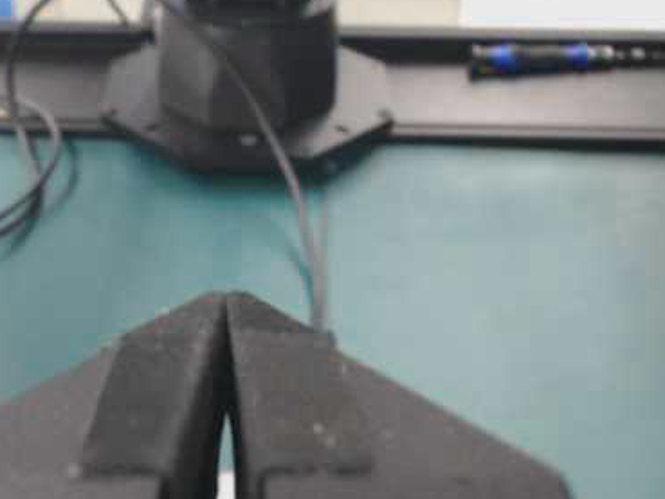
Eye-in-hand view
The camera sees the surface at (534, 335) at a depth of 57.5 cm.
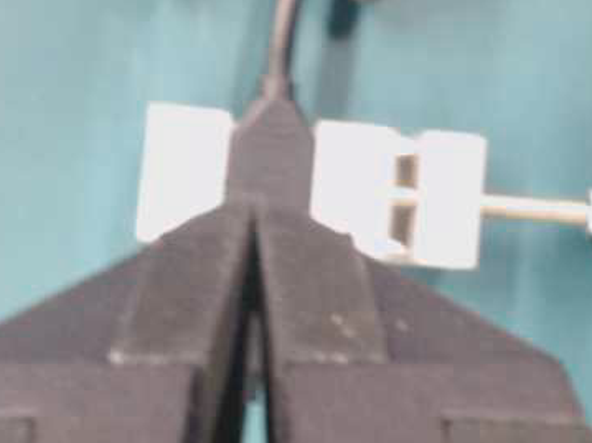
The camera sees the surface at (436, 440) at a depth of 7.6 cm.
